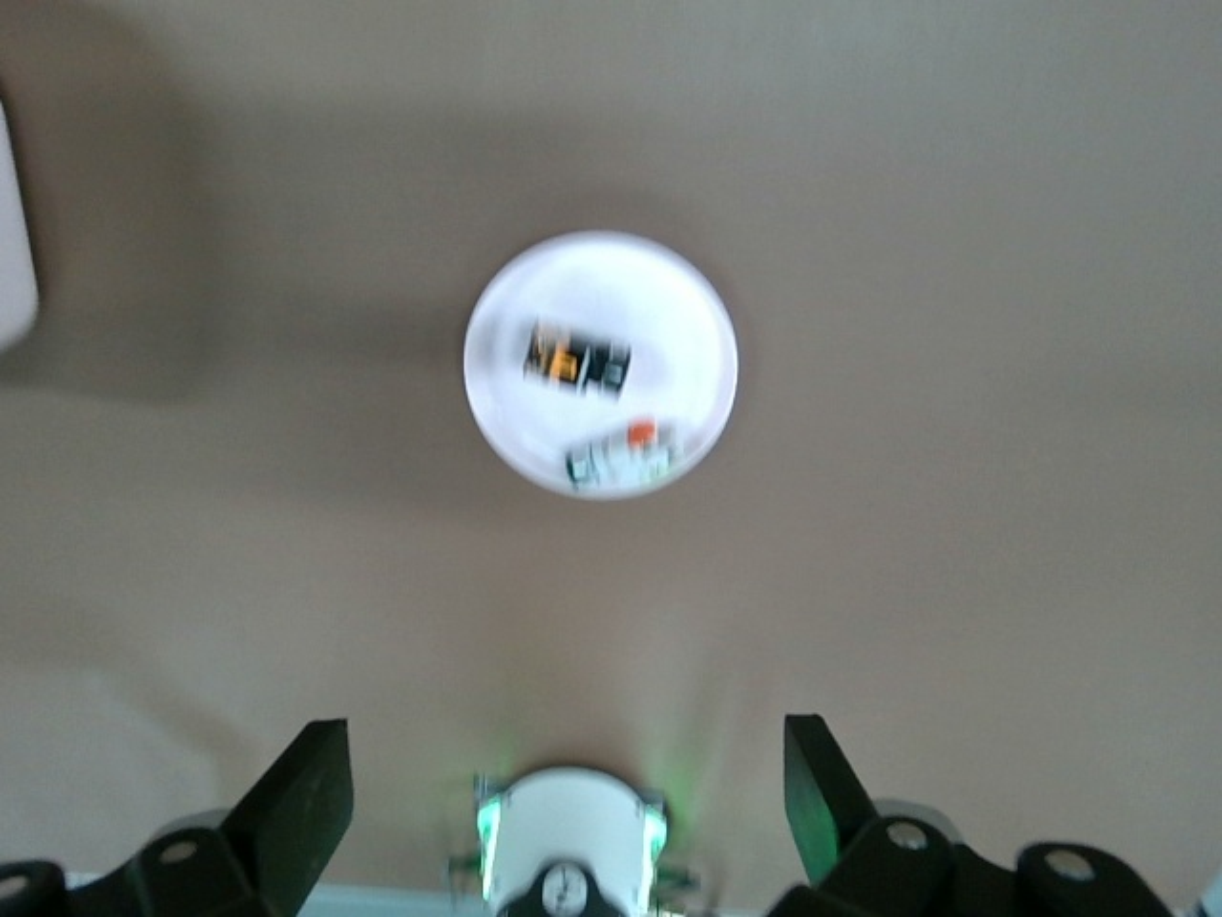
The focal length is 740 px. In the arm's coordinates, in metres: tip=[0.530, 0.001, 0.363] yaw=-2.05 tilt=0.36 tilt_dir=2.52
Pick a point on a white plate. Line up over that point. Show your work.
White plate: at (600, 285)
Going straight down, the gripper lands at: (621, 300)
Error right in the picture ≈ -0.013 m
Error up in the picture ≈ 0.010 m
Picture right, in the arm's axes = (cos(yaw), sin(yaw)) = (cos(-2.05), sin(-2.05)) = (-0.461, -0.887)
Picture up, in the arm's axes = (-sin(yaw), cos(yaw)) = (0.887, -0.461)
Move = error right * picture right + error up * picture up = -0.013 * (-0.461, -0.887) + 0.010 * (0.887, -0.461) = (0.015, 0.007) m
Goal = tip + move = (0.530, 0.001) + (0.015, 0.007) = (0.545, 0.008) m
Distance to move = sqrt(0.015^2 + 0.007^2) = 0.017 m
Lined up before the move (within 0.02 m)? 0.017 < 0.02, so yes
